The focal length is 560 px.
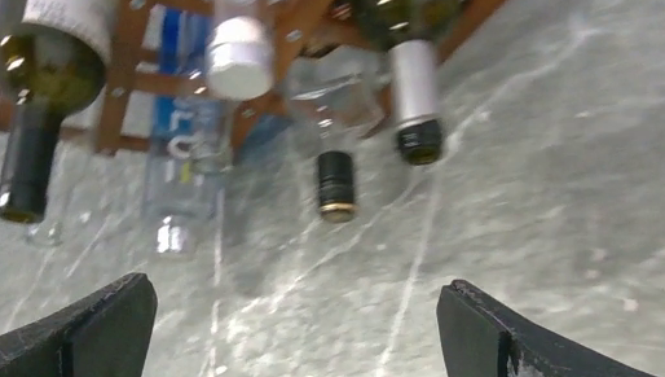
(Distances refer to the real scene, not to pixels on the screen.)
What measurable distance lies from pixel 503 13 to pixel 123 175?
0.427m

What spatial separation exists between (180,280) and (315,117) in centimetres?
22.5

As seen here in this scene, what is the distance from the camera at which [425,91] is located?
329mm

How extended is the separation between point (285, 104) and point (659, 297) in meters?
0.300

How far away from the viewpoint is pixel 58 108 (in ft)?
1.184

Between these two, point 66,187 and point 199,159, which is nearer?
point 199,159

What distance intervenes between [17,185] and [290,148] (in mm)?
269

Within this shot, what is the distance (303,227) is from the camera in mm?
510

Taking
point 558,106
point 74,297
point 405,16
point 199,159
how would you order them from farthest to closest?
point 74,297 > point 558,106 > point 199,159 > point 405,16

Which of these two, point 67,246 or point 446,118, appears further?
point 67,246

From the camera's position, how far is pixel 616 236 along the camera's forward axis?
408mm

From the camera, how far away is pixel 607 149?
0.435 m

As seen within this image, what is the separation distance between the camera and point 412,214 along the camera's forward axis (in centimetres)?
47.5

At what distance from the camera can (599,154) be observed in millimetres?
436

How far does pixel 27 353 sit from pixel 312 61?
356 mm

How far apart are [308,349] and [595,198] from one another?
25.4cm

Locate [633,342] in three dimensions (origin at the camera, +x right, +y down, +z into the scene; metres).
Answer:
(0.203, 0.104, 0.377)

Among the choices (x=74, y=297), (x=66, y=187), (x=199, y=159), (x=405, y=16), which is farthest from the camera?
(x=66, y=187)

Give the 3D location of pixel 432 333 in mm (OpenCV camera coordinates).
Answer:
(77, 112, 429)

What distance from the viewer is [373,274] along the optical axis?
0.467m

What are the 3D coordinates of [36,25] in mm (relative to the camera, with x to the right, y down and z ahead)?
(-184, -101, 348)

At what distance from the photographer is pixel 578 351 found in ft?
0.301
